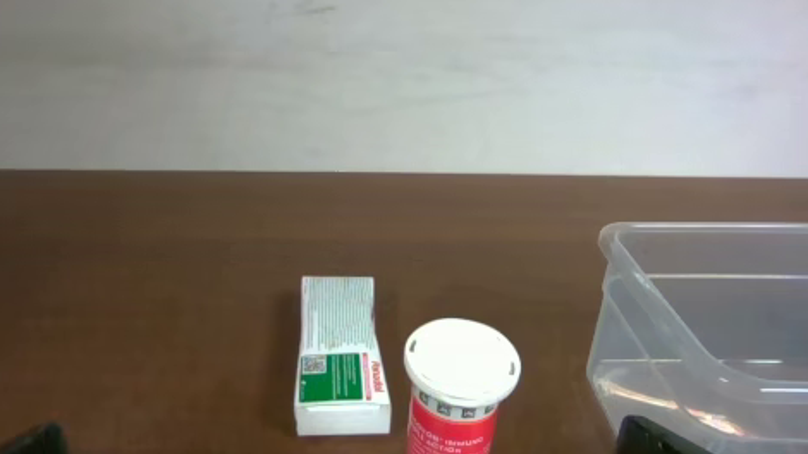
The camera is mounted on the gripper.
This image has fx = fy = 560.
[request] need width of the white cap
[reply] Roughly 34 mm.
